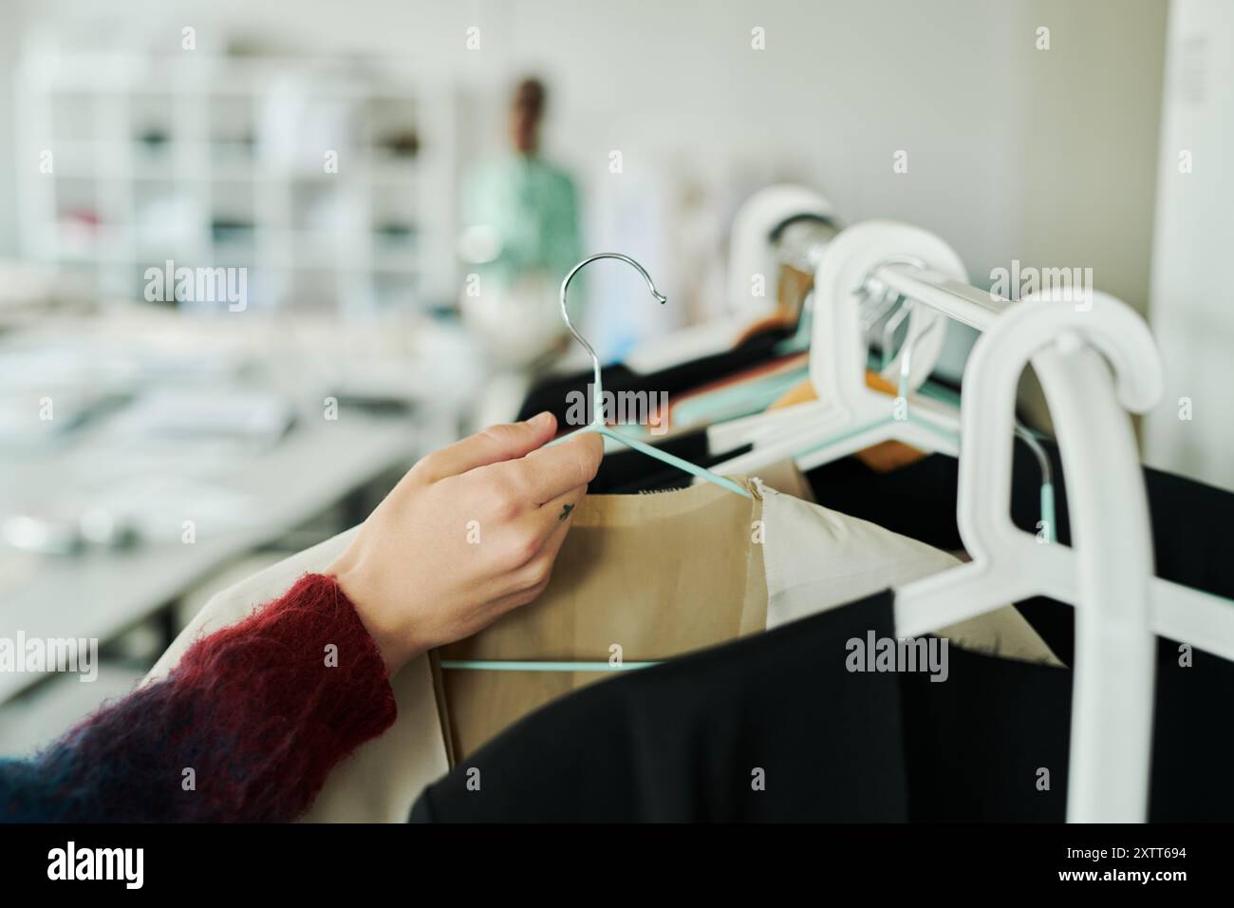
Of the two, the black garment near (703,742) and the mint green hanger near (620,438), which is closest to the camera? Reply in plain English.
Of the two, the black garment near (703,742) and the mint green hanger near (620,438), the one nearest the camera is the black garment.
